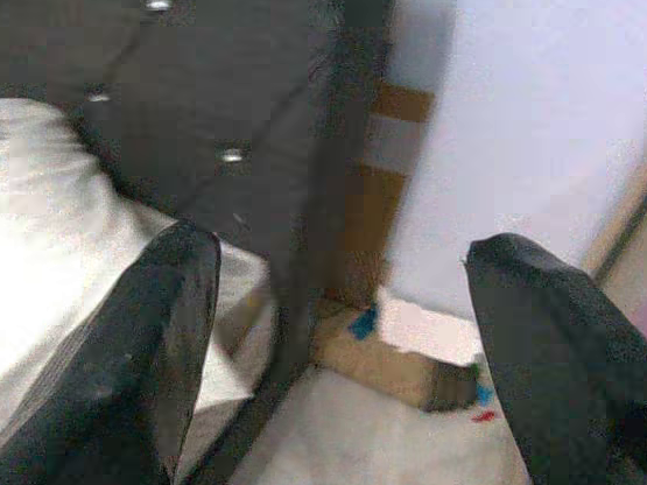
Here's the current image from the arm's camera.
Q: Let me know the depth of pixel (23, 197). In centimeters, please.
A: 51.2 cm
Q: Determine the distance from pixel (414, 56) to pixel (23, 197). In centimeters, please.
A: 67.6 cm
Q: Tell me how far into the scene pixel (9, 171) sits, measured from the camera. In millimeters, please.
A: 539 mm
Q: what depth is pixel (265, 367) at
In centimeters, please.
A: 82.8 cm
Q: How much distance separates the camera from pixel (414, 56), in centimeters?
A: 86.4 cm
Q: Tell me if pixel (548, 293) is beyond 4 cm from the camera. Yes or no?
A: yes
